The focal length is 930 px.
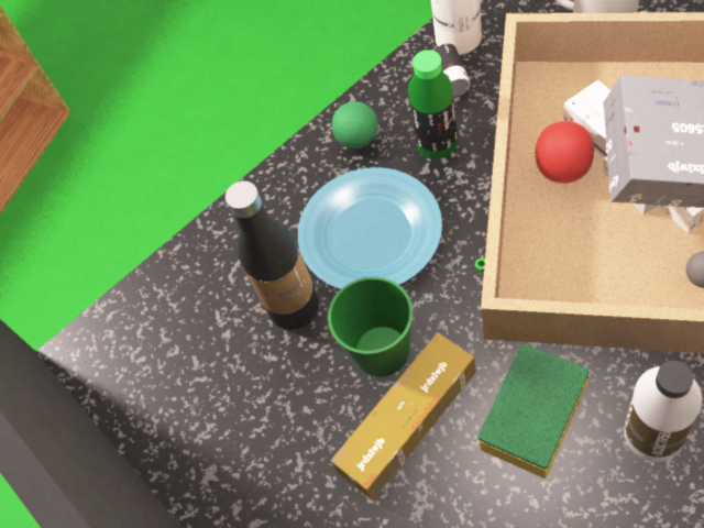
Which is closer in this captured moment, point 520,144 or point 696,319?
point 696,319

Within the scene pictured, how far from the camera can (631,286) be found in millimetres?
1003

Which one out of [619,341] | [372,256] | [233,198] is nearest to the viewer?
[233,198]

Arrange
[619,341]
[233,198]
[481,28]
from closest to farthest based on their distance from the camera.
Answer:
1. [233,198]
2. [619,341]
3. [481,28]

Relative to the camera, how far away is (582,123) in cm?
108.4

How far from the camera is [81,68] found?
241.2 cm

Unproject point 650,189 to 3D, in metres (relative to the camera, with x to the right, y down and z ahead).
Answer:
(0.307, -0.076, 0.954)

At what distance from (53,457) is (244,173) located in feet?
5.304

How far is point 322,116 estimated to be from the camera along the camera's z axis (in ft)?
3.905

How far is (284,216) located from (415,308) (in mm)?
207

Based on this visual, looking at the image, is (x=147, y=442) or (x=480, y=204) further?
(x=480, y=204)

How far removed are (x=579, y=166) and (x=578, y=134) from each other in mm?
35

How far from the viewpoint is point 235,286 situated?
1086 millimetres

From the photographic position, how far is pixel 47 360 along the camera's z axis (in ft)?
3.532

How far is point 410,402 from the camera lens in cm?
93.8

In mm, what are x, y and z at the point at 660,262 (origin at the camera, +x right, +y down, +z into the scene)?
(336, -2, 1012)

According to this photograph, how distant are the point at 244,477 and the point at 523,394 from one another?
0.301 m

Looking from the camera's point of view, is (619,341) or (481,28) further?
(481,28)

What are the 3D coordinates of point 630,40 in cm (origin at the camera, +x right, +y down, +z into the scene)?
(33.6, -27.0, 111.8)

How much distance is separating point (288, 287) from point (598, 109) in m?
0.423

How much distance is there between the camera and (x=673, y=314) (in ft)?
2.965

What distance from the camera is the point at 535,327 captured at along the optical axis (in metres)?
0.960

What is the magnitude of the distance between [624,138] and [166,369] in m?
0.556
